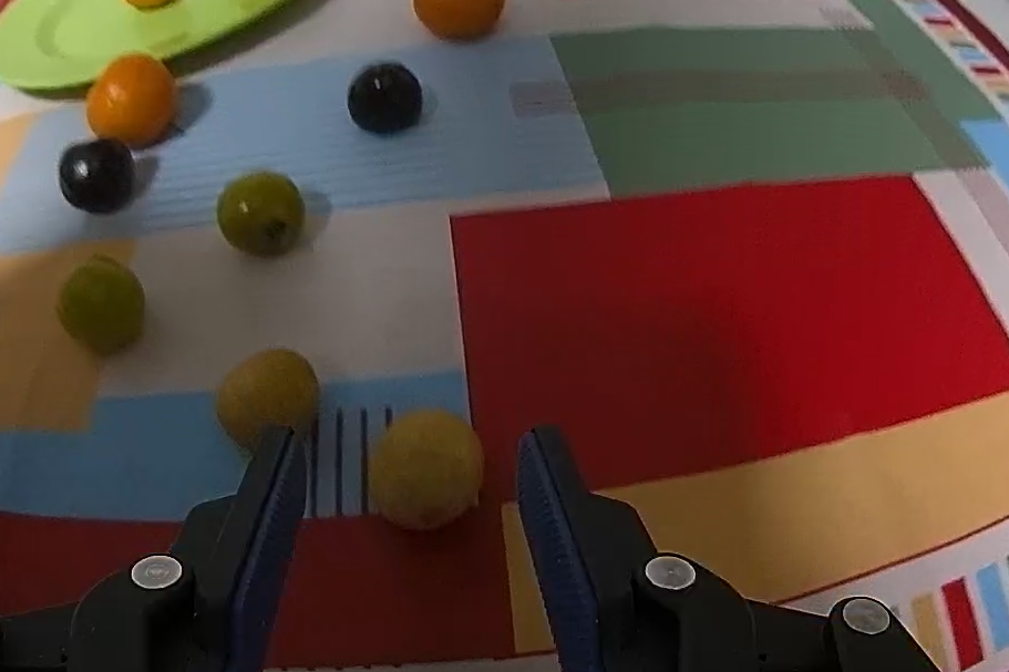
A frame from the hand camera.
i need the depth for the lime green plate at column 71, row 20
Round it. Roughly 36cm
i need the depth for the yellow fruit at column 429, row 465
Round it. Roughly 15cm
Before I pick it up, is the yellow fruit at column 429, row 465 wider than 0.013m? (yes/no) Yes
